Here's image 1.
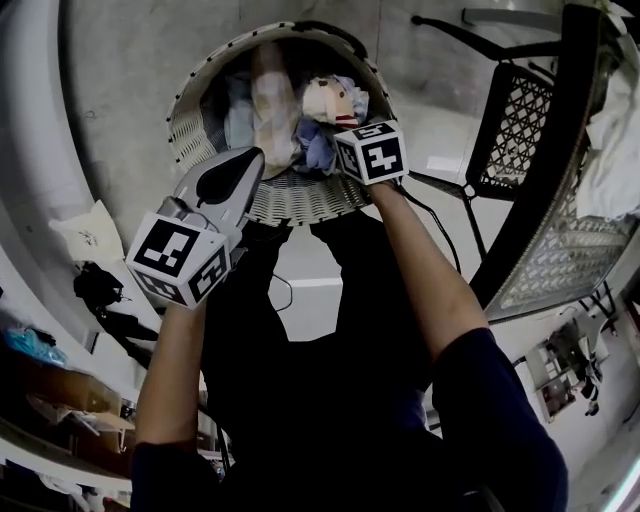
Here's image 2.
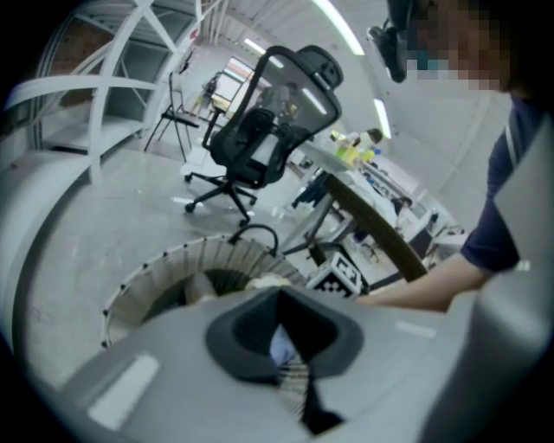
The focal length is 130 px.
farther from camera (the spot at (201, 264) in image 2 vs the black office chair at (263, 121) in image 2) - The black office chair at (263, 121) in image 2.
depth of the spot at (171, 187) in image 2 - 76.9cm.
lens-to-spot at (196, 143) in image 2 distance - 161.8cm.
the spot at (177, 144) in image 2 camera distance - 124.3cm.
